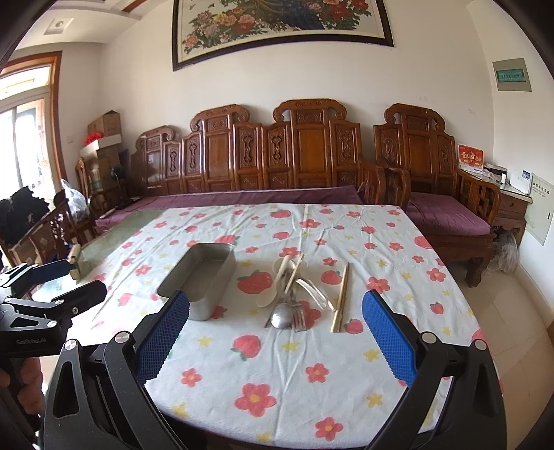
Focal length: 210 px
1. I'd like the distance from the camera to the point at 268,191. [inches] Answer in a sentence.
From where the picture was taken, the point at 268,191 is about 56.8 inches away.
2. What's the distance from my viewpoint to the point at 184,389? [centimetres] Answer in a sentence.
Relative to the camera, the point at 184,389 sits at a depth of 24.0 centimetres.
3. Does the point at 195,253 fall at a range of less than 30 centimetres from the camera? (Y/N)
N
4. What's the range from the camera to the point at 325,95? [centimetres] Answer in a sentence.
The camera sees the point at 325,95 at a depth of 126.2 centimetres.
